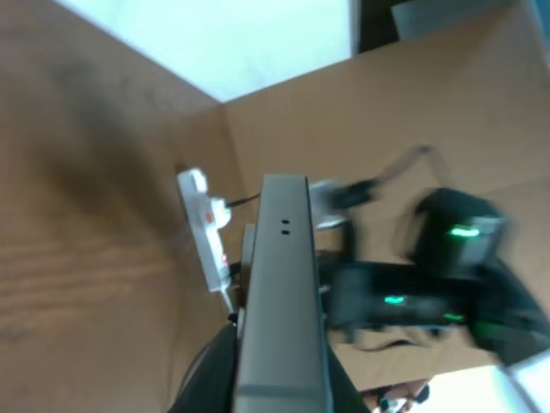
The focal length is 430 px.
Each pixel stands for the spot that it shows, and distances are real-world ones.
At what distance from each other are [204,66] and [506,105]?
683mm

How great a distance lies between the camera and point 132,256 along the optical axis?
20.23 inches

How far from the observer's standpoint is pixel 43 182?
397 mm

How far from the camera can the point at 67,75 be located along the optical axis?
48.1 centimetres

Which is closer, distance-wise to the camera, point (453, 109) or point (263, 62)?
point (263, 62)

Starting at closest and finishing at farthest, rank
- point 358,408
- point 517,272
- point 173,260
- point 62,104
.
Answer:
1. point 358,408
2. point 62,104
3. point 173,260
4. point 517,272

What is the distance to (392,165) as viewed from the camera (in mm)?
1039

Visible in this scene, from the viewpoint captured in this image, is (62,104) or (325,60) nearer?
(62,104)

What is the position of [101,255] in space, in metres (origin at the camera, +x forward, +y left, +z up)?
(0.453, 0.185, -0.052)

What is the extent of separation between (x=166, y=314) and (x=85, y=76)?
0.32 meters

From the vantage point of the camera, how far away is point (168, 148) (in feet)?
2.34

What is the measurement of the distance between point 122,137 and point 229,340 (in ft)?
1.76

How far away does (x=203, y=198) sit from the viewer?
0.71 meters

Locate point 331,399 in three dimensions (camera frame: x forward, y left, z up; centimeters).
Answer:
(6.4, -0.9, -2.9)

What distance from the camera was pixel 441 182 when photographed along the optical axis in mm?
1014

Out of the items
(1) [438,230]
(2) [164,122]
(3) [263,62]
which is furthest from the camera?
(3) [263,62]

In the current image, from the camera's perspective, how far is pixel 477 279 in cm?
36.1

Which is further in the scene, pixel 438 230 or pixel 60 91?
pixel 60 91

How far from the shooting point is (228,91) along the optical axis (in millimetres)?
1053

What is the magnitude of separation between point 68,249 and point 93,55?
0.933ft

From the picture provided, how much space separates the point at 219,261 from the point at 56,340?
373 mm

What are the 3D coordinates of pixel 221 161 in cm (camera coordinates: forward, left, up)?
(100.0, 12.5, 10.5)

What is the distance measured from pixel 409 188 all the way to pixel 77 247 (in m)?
0.81
